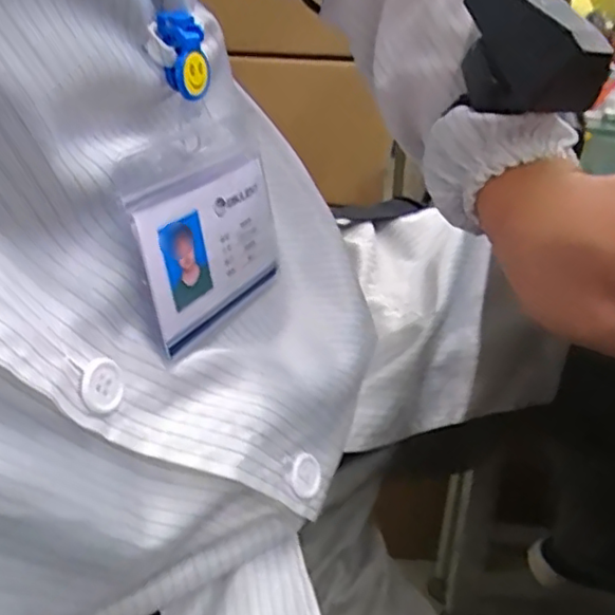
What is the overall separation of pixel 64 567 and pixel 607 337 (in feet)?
0.710

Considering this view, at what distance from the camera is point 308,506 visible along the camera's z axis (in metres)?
0.301

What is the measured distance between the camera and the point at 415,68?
32.5 centimetres

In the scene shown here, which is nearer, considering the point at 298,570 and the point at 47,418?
the point at 47,418

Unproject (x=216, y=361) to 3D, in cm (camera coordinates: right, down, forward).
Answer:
(-3.9, 2.3, 28.1)

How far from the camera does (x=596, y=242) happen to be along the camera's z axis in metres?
0.241

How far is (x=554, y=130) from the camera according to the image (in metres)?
0.289

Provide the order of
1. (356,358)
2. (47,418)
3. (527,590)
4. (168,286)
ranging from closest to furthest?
(47,418) < (168,286) < (356,358) < (527,590)

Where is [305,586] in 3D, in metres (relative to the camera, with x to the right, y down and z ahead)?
(-0.001, 0.128, 0.302)

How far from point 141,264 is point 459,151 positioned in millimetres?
149

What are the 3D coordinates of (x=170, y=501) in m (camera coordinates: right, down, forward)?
(-0.054, 0.076, 0.259)

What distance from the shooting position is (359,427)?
37.2cm

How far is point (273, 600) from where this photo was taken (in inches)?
11.60

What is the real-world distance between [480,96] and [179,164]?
131 mm

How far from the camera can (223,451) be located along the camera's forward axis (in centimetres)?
26.3

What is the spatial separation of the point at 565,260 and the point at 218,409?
14.9 cm

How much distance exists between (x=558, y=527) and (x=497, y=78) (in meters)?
0.708

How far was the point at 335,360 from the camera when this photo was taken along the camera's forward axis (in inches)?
12.96

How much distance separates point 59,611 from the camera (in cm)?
23.2

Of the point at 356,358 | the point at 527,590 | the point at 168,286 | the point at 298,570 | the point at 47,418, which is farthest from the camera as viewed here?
the point at 527,590

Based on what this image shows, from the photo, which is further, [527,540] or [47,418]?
[527,540]

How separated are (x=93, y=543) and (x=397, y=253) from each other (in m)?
0.349

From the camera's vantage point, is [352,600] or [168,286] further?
[352,600]
